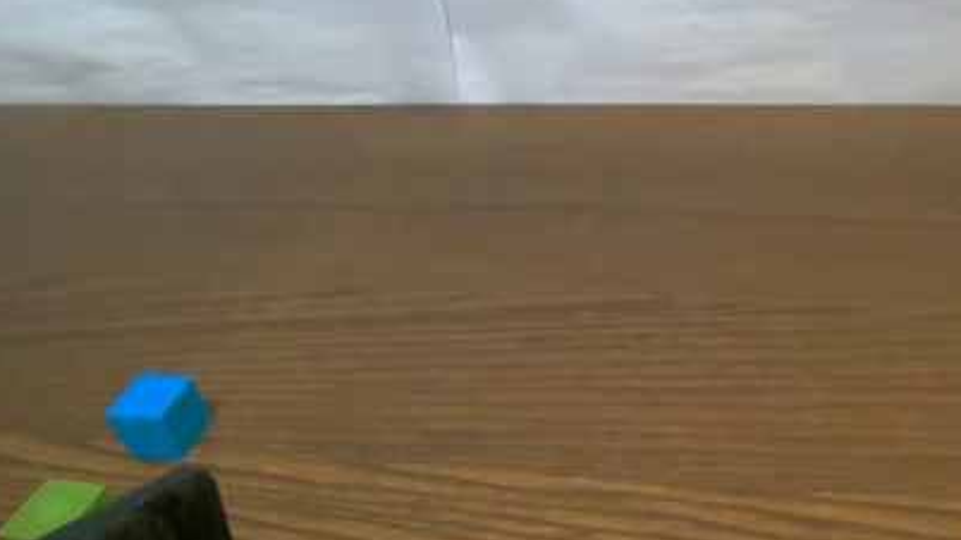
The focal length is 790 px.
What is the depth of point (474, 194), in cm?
52.8
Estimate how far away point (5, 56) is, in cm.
70.1
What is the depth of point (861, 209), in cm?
48.2
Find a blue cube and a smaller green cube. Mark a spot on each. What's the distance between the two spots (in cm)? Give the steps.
Blue cube: at (158, 414), depth ≈ 33.1 cm
Smaller green cube: at (63, 500), depth ≈ 28.8 cm
Gap in the image plane ≈ 2.7 cm
Depth gap = 33.1 - 28.8 = 4.3 cm
Distance = √(gap in the image plane² + depth gap²) = √(2.7² + 4.3²) = 5.1 cm
